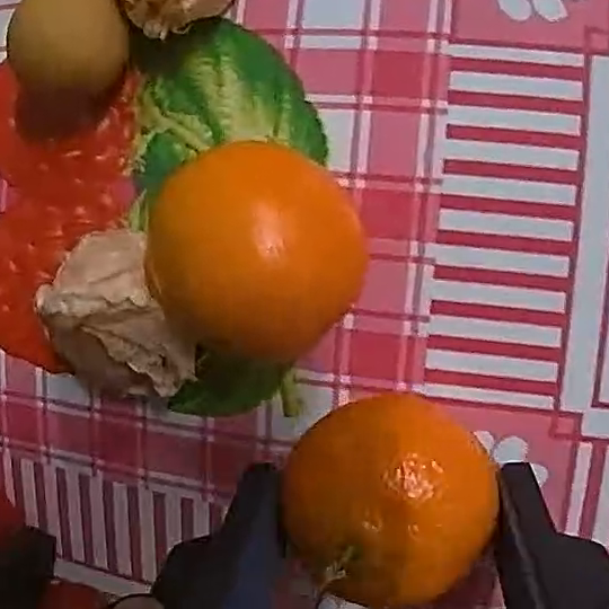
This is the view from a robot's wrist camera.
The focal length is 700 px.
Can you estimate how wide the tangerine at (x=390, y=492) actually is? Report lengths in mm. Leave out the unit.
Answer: 34
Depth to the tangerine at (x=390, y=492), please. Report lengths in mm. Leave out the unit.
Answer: 100
